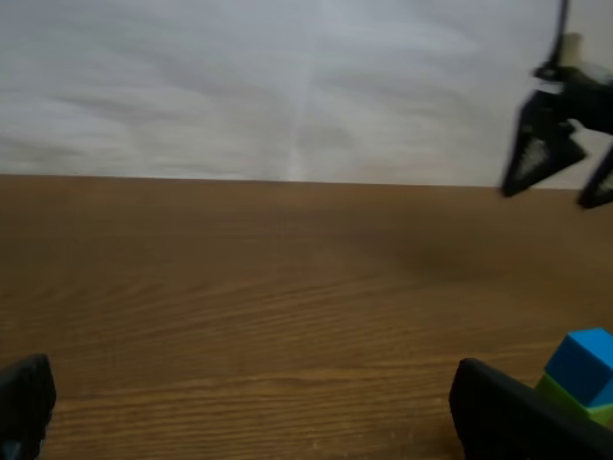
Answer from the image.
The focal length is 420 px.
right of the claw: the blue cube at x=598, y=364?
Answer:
yes
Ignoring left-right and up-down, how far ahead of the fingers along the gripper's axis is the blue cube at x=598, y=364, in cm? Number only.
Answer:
13.5
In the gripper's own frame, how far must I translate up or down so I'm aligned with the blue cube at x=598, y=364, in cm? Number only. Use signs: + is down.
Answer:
11.5
